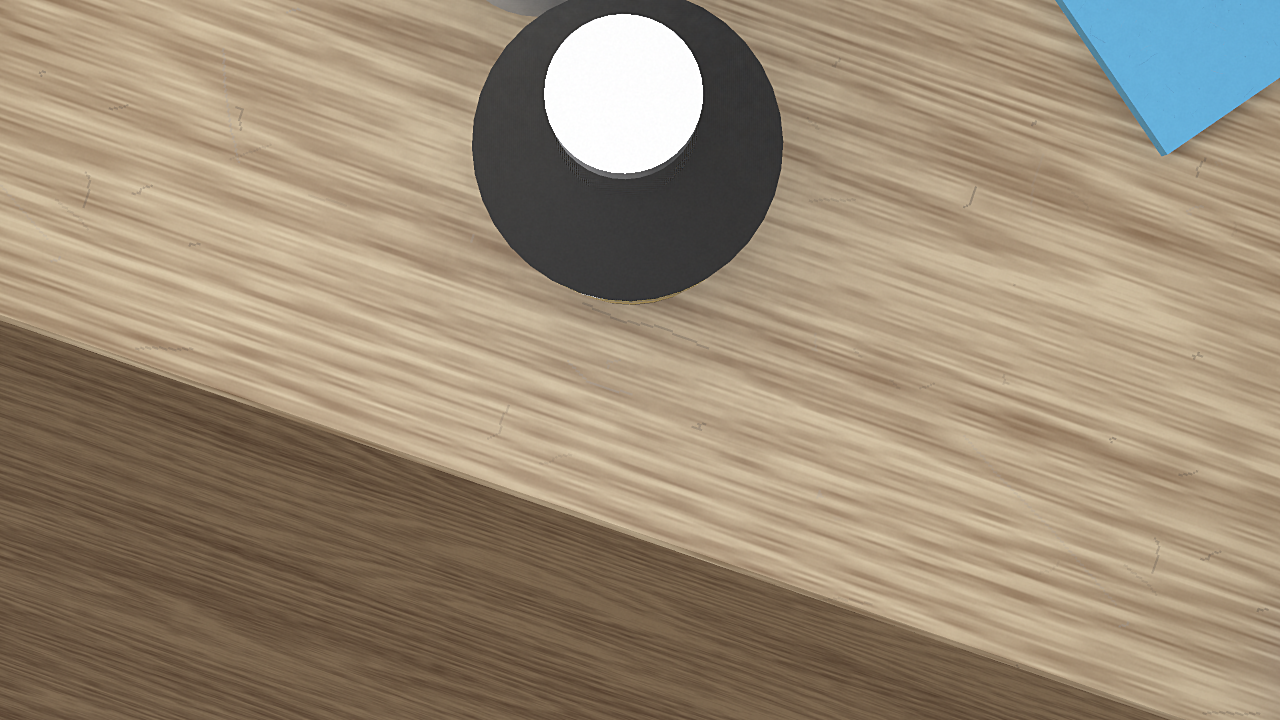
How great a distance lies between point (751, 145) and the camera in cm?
49.0

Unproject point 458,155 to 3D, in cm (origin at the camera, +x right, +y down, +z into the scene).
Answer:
(-6.0, -6.8, 69.6)

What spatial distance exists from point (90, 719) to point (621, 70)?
1337 mm

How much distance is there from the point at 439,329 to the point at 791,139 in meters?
0.133

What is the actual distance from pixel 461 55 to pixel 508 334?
9.4 centimetres

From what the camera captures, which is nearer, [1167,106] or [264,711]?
[1167,106]

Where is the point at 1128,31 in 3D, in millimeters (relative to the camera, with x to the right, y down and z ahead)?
(160, -108, 686)

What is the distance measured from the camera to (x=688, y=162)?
1.506ft

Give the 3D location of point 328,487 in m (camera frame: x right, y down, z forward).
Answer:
(-0.241, 0.098, 1.615)

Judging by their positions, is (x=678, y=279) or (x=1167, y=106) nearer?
(x=678, y=279)

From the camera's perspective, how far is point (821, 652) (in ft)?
5.306

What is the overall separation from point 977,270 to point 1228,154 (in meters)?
0.092

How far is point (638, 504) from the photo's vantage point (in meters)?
0.698

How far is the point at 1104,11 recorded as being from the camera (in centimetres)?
68.6

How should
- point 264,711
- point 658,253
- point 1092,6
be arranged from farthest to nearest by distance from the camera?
point 264,711 > point 1092,6 > point 658,253

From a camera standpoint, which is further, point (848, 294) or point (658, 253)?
point (848, 294)

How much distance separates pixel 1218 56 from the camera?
0.686 metres

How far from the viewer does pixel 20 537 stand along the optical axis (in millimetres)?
1616

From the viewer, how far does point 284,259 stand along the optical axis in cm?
69.6

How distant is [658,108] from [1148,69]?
33.7cm

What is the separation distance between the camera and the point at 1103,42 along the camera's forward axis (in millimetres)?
686

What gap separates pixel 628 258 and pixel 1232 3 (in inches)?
11.57

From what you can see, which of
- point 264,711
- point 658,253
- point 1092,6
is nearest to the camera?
point 658,253
